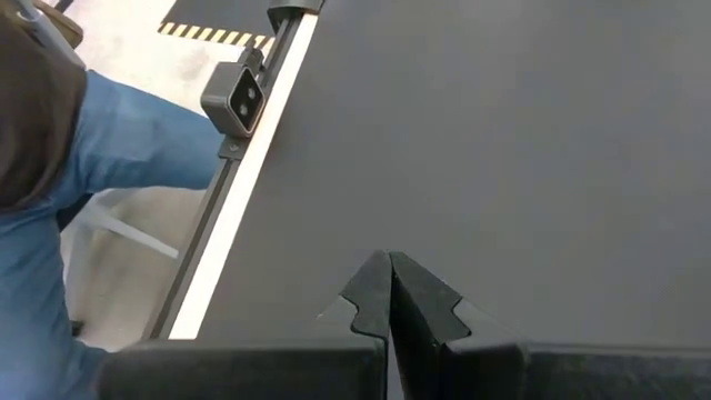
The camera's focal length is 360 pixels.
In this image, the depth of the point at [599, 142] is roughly 298 mm.
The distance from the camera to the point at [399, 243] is 273 mm.
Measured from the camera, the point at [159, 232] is 1185 mm away.
